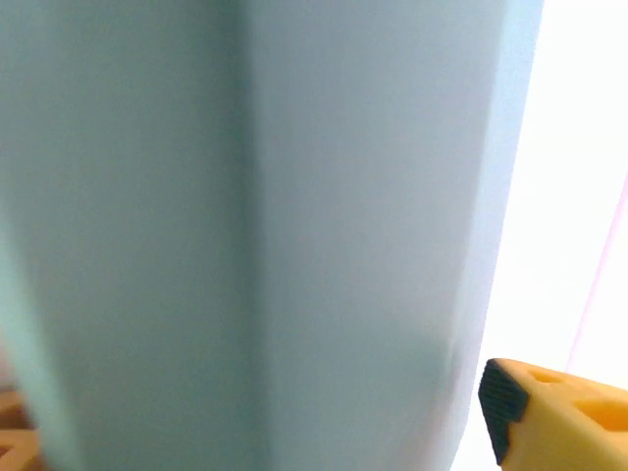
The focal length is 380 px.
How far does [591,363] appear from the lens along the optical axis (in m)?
0.415

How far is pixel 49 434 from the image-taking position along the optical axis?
0.197 feet

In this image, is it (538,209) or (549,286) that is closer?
(538,209)

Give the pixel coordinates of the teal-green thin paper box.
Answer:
[294,235]

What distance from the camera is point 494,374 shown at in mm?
83

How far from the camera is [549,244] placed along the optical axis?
0.893ft

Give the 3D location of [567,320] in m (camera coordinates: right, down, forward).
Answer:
(0.251, 0.085, 0.379)

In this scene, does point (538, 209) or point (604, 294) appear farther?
point (604, 294)

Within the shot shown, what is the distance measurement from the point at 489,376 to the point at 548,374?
0.012 meters

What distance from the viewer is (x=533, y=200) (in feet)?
0.744

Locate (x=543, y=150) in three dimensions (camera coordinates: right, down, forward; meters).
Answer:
(0.128, -0.048, 0.214)

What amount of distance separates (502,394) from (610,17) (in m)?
0.249

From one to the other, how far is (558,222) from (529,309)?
69 mm

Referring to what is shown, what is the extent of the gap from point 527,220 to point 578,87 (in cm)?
8.1

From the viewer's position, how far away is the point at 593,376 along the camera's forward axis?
417 mm

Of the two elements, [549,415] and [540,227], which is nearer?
[549,415]

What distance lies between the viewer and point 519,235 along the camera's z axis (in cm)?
22.9

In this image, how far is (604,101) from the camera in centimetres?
25.8
